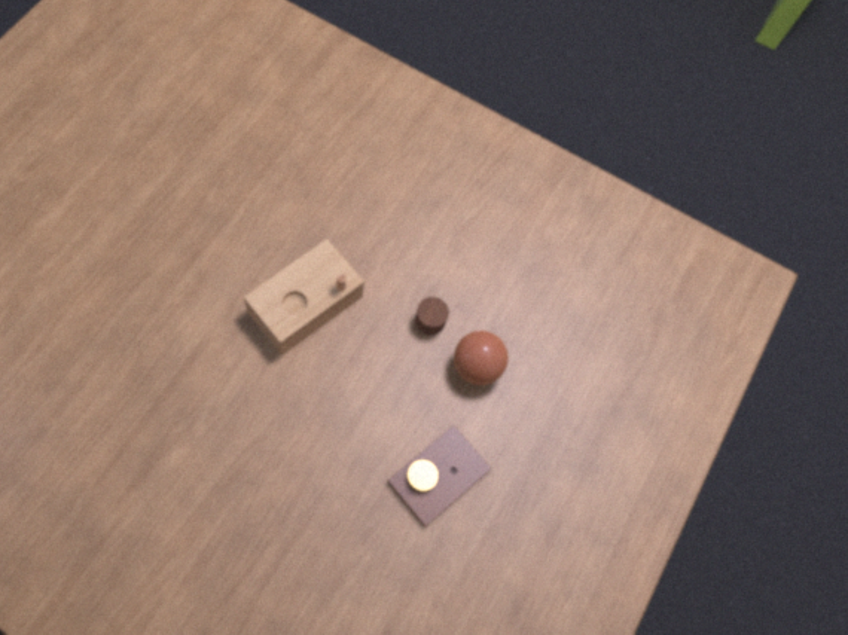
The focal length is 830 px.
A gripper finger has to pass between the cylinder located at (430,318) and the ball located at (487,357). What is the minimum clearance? 1.2 inches
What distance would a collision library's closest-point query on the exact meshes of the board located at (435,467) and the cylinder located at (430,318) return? 4.7 inches
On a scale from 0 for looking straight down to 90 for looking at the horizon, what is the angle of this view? 22°
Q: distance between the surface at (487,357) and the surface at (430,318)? 3.6 inches
